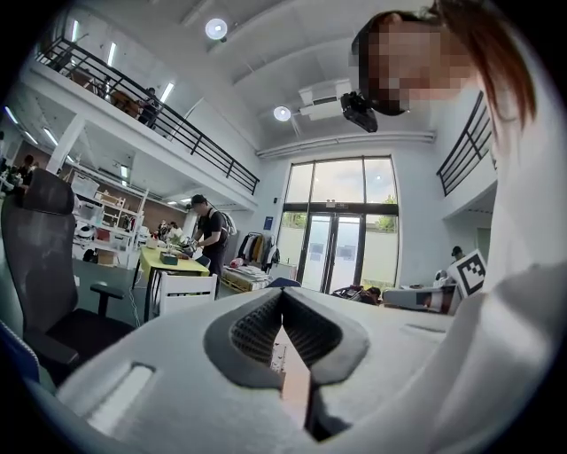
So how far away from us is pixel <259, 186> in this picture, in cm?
508.7 cm
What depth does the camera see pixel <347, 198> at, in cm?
369.5 cm
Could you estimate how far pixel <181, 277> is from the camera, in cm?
63.5 cm
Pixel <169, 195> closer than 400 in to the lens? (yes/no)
yes
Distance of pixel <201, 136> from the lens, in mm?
2901 mm
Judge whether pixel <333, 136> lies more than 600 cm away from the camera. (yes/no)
no
